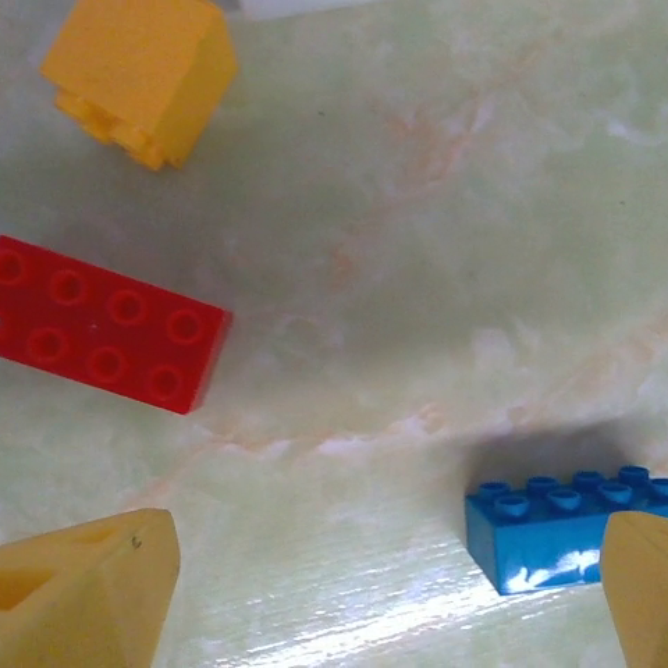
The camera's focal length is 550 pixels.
<question>What is the current distance between the fingertips and the red two-by-four in metres? Format: JSON</question>
<answer>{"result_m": 0.100}</answer>
<question>relative position of the yellow brick located at x=139, y=77 wrt fingertips in gripper coords
[metres] Format: JSON Positive means right and up and forward.</question>
<answer>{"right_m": -0.065, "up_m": 0.062, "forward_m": 0.084}</answer>
<question>Relative to the TCP, is the blue brick located at x=585, y=529 off to the right? Format: JSON</question>
<answer>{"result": true}</answer>
<question>on the wrist cam picture how far up or down is the blue brick located at x=585, y=529 from where the fingers aim
[metres] Format: JSON Positive means up.</question>
<answer>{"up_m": -0.051}</answer>
